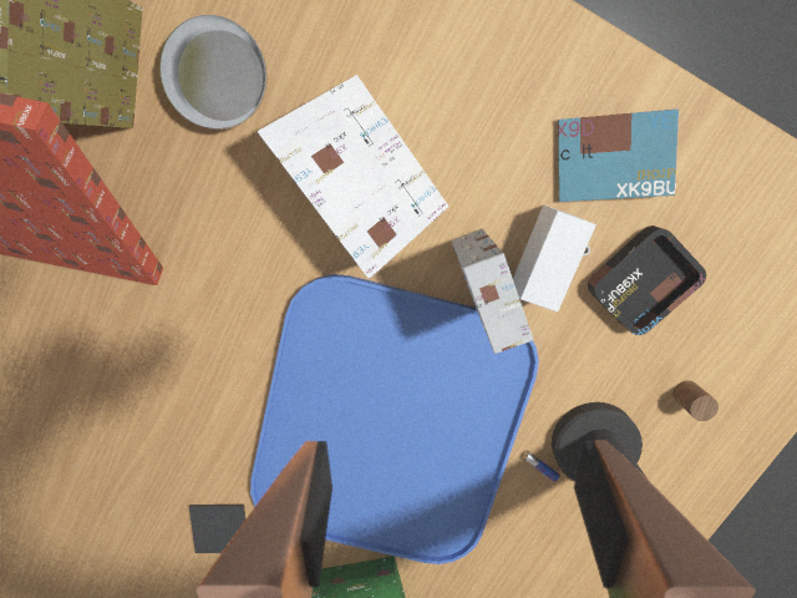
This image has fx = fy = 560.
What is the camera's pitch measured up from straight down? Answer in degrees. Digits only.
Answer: 15
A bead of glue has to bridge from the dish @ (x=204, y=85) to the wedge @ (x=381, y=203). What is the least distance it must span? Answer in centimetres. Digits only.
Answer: 2.6
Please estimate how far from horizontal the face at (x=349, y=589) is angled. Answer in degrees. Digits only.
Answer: 0
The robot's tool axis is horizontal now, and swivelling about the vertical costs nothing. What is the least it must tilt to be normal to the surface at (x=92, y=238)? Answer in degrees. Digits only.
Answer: 37
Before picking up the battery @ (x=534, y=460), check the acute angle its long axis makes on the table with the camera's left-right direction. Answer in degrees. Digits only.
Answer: 39
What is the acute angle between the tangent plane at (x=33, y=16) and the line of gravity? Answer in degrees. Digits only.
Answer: 0
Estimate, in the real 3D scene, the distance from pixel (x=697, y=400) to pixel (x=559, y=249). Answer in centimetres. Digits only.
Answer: 21.3
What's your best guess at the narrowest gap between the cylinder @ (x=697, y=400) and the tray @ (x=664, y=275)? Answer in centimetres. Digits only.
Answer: 7.9
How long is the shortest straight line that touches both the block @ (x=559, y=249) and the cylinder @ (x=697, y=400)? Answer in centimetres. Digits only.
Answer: 17.1
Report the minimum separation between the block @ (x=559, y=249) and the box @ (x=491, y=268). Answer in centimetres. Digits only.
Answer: 0.8
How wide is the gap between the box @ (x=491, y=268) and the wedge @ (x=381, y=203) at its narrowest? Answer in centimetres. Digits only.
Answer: 2.8
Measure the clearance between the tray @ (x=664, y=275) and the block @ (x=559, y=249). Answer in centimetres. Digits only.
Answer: 3.5
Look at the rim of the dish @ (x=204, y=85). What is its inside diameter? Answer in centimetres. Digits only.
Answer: 9.2
